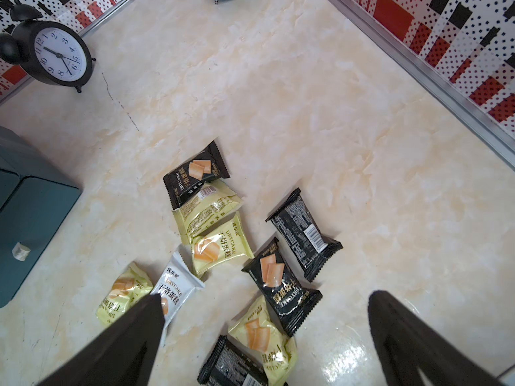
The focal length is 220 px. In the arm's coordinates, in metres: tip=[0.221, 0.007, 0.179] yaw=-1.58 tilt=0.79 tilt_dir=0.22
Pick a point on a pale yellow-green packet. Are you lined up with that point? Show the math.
Pale yellow-green packet: pixel (215, 200)
Where the gripper would land, going straight down: (294, 279)
Error right in the image ≈ -0.092 m
Error up in the image ≈ 0.082 m
Image right, in the arm's axes = (cos(yaw), sin(yaw)) = (cos(-1.58), sin(-1.58)) = (-0.009, -1.000)
Image up, in the arm's axes = (-sin(yaw), cos(yaw)) = (1.000, -0.009)
Move = error right * image right + error up * image up = -0.092 * (-0.009, -1.000) + 0.082 * (1.000, -0.009) = (0.083, 0.091) m
Target = tip + move = (0.221, 0.007) + (0.083, 0.091) = (0.304, 0.098) m
Length of the move = sqrt(0.083^2 + 0.091^2) = 0.123 m
Lined up (within 0.02 m)? 0.123 >= 0.02, so no
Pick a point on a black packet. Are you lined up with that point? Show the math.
Black packet: pixel (312, 247)
Where the gripper would land, going straight down: (294, 279)
Error right in the image ≈ 0.021 m
Error up in the image ≈ 0.031 m
Image right, in the arm's axes = (cos(yaw), sin(yaw)) = (cos(-1.58), sin(-1.58)) = (-0.009, -1.000)
Image up, in the arm's axes = (-sin(yaw), cos(yaw)) = (1.000, -0.009)
Move = error right * image right + error up * image up = 0.021 * (-0.009, -1.000) + 0.031 * (1.000, -0.009) = (0.031, -0.021) m
Target = tip + move = (0.221, 0.007) + (0.031, -0.021) = (0.252, -0.014) m
Length of the move = sqrt(0.031^2 + (-0.021)^2) = 0.037 m
Lined up (within 0.02 m)? 0.037 >= 0.02, so no
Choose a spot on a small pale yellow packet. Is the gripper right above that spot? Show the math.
Small pale yellow packet: pixel (132, 287)
Where the gripper would land, going straight down: (294, 279)
Error right in the image ≈ -0.195 m
Error up in the image ≈ -0.014 m
Image right, in the arm's axes = (cos(yaw), sin(yaw)) = (cos(-1.58), sin(-1.58)) = (-0.009, -1.000)
Image up, in the arm's axes = (-sin(yaw), cos(yaw)) = (1.000, -0.009)
Move = error right * image right + error up * image up = -0.195 * (-0.009, -1.000) + (-0.014) * (1.000, -0.009) = (-0.012, 0.195) m
Target = tip + move = (0.221, 0.007) + (-0.012, 0.195) = (0.209, 0.202) m
Length of the move = sqrt((-0.012)^2 + 0.195^2) = 0.195 m
Lined up (within 0.02 m)? 0.195 >= 0.02, so no
